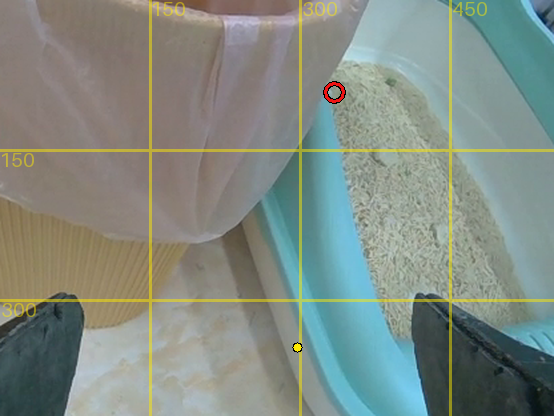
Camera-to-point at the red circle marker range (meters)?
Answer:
0.63
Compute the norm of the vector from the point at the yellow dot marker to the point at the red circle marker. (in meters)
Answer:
0.33
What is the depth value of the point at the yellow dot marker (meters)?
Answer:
0.38
